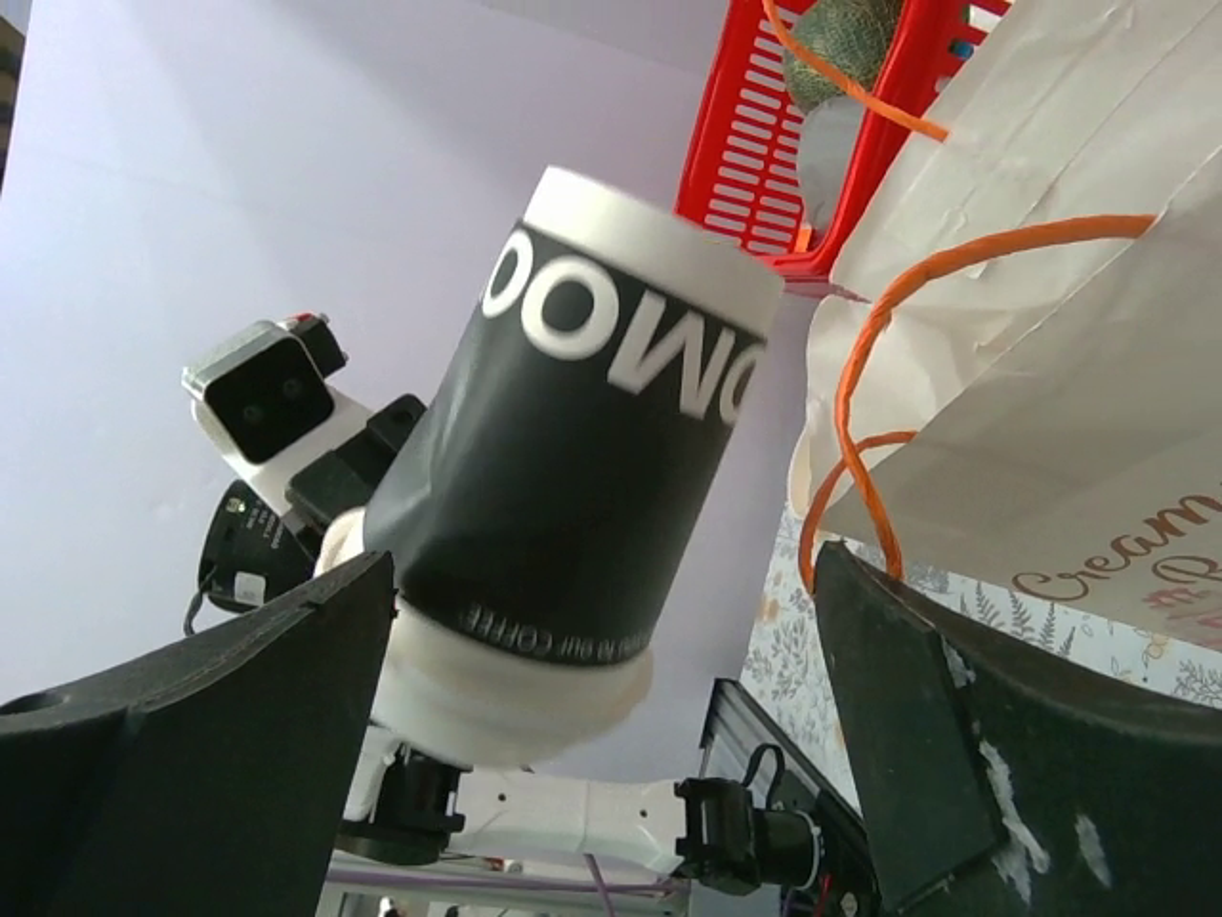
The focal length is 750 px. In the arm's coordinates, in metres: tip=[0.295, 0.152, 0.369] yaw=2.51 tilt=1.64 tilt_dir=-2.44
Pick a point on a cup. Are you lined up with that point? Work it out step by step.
Cup: pixel (573, 476)
Spot straight below the gripper: (604, 563)
Error right in the picture ~ 0.014 m, after correcting for the viewing angle (in raw pixels, the point is left of the landing spot)
Error up in the picture ~ 0.008 m
Picture right, in the arm's axes = (cos(yaw), sin(yaw)) = (cos(2.51), sin(2.51)) = (-0.807, 0.590)
Picture up, in the arm's axes = (-sin(yaw), cos(yaw)) = (-0.590, -0.807)
Move = error right * picture right + error up * picture up = 0.014 * (-0.807, 0.590) + 0.008 * (-0.590, -0.807) = (-0.016, 0.002) m
Goal = tip + move = (0.295, 0.152) + (-0.016, 0.002) = (0.279, 0.154) m
Distance to move = sqrt((-0.016)**2 + 0.002**2) = 0.016 m
Lined up (within 0.02 m)? 0.016 < 0.02, so yes
